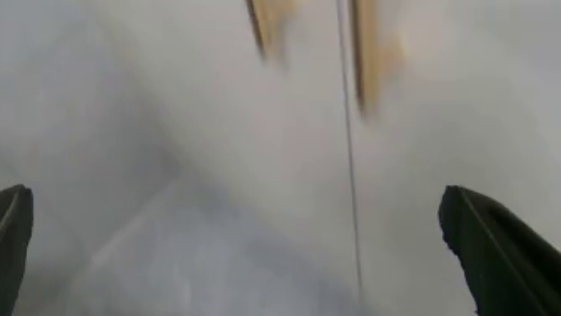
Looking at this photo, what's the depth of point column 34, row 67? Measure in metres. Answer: 0.661 m
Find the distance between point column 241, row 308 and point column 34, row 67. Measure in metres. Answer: 0.452 m
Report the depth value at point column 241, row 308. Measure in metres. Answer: 0.823 m
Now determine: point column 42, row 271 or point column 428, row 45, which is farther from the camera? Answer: point column 42, row 271
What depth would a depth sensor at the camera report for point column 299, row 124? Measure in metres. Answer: 0.465 m
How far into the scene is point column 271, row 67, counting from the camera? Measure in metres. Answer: 0.424 m
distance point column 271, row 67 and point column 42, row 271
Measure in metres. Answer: 0.643 m
